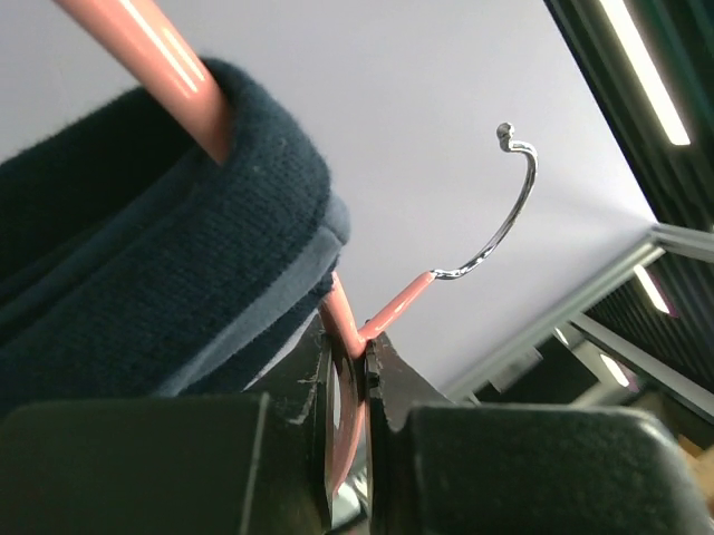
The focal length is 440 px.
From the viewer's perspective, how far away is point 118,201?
0.277 feet

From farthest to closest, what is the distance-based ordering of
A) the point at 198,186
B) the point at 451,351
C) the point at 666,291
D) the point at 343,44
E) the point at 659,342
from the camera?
the point at 659,342 → the point at 666,291 → the point at 451,351 → the point at 343,44 → the point at 198,186

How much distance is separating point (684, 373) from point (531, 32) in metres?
4.31

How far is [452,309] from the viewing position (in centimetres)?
74.7

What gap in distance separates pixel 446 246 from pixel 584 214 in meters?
0.24

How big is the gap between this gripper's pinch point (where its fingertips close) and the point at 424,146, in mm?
571

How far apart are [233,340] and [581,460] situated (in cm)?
6.9

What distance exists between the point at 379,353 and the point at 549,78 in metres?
0.70

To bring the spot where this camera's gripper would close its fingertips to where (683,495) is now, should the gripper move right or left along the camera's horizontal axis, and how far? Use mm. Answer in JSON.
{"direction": "right", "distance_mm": 25}

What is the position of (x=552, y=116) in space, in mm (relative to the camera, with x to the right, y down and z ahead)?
(305, -244, 677)

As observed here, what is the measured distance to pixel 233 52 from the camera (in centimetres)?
60.8

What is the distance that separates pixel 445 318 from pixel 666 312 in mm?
3666

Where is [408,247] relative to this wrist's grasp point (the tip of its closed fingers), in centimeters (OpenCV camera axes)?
(8.4, -5.8, 56.2)

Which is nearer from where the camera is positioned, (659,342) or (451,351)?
(451,351)

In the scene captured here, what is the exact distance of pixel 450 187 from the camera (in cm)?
69.2

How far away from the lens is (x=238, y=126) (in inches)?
2.87

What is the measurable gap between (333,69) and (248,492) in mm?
668

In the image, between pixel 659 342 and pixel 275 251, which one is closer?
pixel 275 251

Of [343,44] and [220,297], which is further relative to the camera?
[343,44]

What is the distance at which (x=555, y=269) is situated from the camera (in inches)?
29.62

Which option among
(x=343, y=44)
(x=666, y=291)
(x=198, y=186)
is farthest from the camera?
(x=666, y=291)

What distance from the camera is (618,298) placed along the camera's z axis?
4.18 meters

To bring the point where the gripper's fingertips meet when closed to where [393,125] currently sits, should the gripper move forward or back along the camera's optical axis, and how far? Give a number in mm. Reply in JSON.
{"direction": "forward", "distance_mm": 506}

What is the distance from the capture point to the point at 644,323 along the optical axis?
3957mm

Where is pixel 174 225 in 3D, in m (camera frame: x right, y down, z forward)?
(-0.032, -0.008, 0.076)

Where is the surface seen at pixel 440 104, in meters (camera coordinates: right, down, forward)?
(0.123, -0.253, 0.653)

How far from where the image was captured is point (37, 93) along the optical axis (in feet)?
1.98
